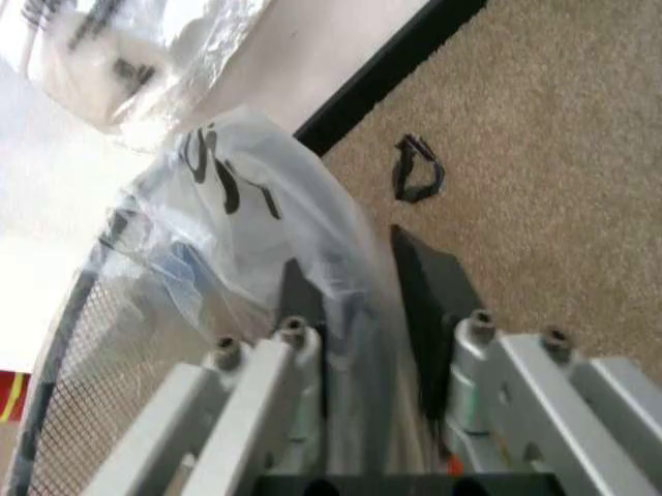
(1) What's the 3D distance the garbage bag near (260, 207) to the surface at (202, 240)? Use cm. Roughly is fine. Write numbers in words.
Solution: three centimetres
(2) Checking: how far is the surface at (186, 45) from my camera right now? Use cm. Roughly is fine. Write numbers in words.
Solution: twenty-nine centimetres
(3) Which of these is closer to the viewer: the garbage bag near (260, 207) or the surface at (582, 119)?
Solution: the garbage bag near (260, 207)
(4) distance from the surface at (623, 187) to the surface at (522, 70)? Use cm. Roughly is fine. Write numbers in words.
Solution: fourteen centimetres
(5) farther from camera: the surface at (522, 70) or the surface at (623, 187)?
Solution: the surface at (522, 70)
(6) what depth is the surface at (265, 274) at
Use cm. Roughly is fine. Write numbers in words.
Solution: fifteen centimetres
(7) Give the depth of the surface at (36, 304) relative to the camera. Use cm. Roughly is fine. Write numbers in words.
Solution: fifty-nine centimetres
